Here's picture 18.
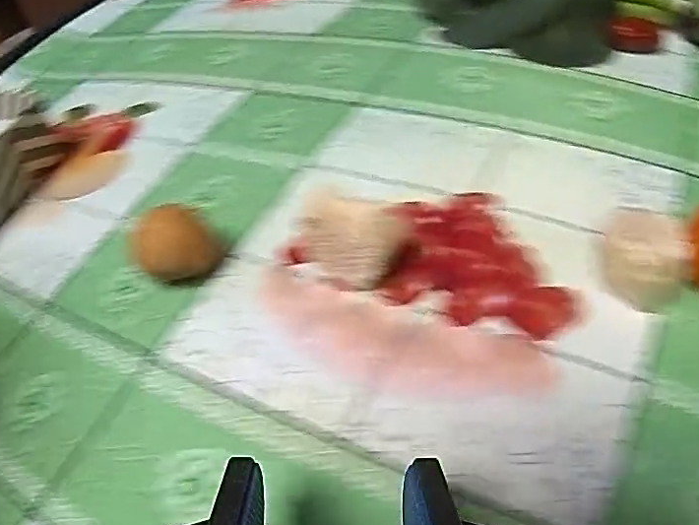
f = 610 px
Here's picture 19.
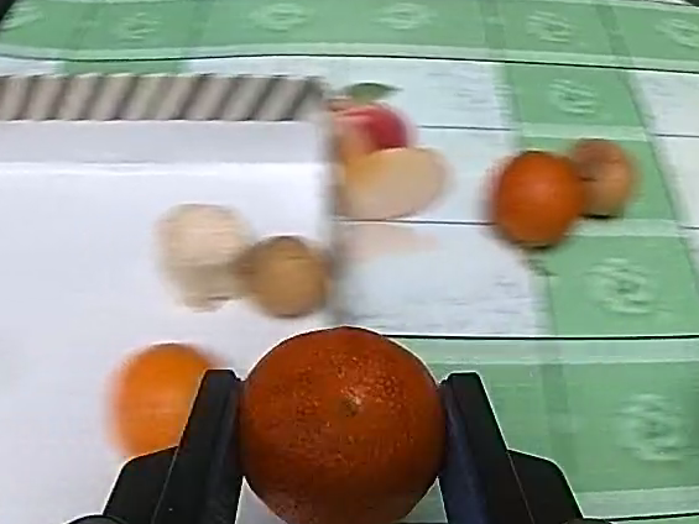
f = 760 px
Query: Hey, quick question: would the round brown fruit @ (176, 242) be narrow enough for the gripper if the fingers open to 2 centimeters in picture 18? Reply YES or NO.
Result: NO.
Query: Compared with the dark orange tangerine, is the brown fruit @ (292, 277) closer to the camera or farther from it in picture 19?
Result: Farther.
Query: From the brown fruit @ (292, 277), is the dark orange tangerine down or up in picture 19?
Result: Down.
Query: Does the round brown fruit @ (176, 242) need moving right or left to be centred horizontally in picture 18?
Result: Right.
